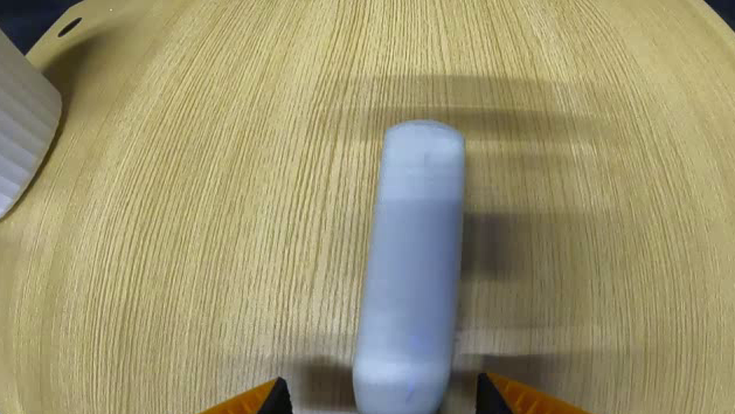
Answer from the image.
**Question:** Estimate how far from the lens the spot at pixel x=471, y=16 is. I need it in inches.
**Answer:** I'd say 9.6 in.

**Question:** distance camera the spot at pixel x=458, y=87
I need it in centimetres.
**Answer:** Roughly 21.6 cm from the viewpoint.

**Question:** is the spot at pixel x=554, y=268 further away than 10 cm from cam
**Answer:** yep

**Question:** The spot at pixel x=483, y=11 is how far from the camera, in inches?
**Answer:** Maybe 9.7 in.

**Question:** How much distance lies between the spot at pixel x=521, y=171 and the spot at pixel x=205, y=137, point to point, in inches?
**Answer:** Estimated: 7.6 in.

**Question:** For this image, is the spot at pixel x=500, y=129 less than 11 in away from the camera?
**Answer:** yep

